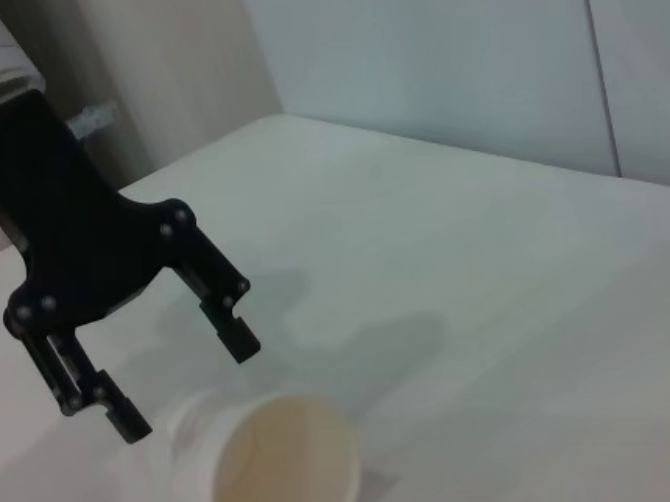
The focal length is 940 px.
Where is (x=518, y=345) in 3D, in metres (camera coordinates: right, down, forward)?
(0.097, 0.050, 0.496)

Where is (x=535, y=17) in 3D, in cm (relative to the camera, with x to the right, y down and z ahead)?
(12.9, -15.1, 60.8)

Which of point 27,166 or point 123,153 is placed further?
point 123,153

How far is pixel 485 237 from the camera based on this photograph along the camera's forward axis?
608mm

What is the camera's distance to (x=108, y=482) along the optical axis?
502mm

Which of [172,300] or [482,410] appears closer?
[482,410]

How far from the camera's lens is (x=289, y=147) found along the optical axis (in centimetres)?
87.4

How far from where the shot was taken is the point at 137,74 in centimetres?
152.4

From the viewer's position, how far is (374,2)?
0.73m

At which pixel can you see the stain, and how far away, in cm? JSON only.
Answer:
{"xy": [275, 480], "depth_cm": 42.6}

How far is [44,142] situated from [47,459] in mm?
225

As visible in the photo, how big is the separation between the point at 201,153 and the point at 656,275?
0.54 meters

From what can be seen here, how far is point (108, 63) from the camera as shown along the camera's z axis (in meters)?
1.60

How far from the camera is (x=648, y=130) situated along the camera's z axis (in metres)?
0.58

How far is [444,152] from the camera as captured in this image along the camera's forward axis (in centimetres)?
74.7

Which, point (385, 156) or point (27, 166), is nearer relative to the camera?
point (27, 166)

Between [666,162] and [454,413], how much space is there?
233mm

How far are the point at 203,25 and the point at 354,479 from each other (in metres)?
0.93
